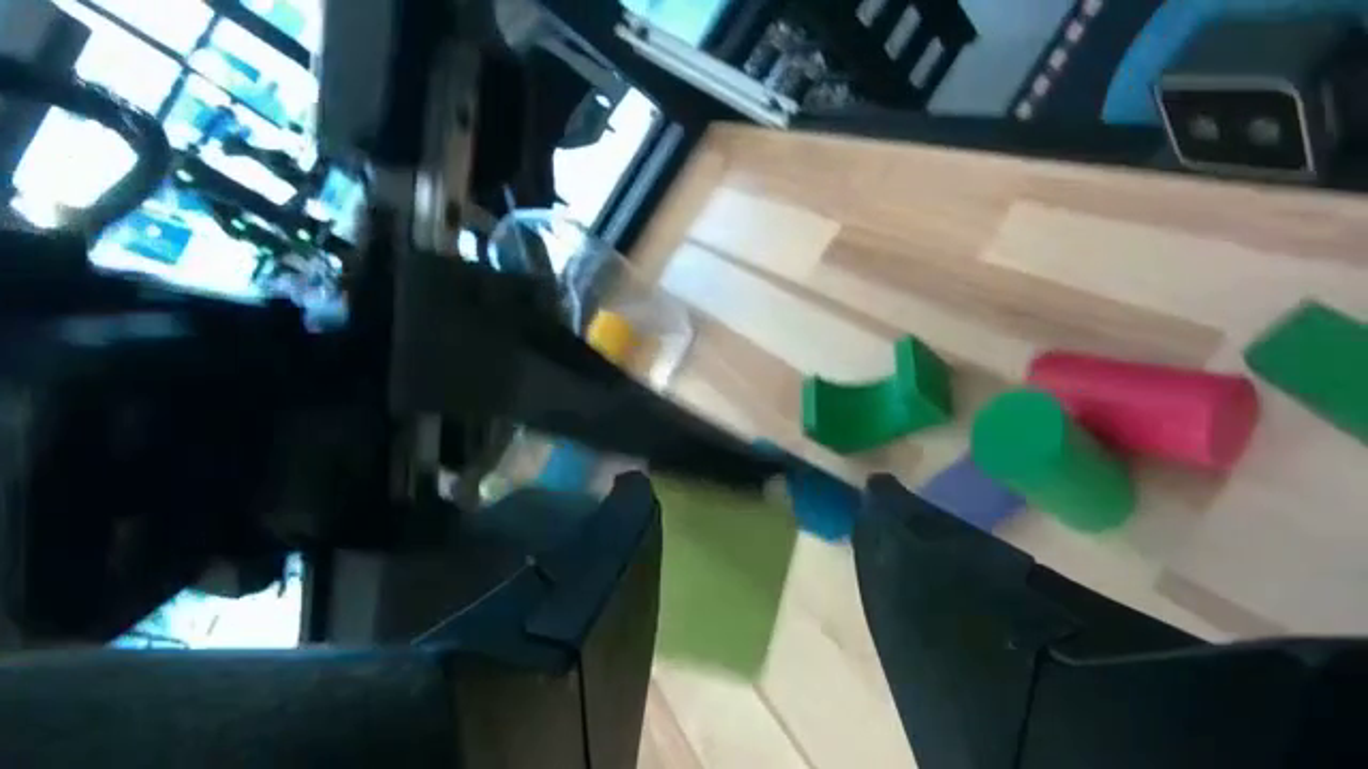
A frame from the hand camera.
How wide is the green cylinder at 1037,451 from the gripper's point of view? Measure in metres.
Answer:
0.026 m
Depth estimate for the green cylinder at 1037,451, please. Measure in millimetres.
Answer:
199 mm
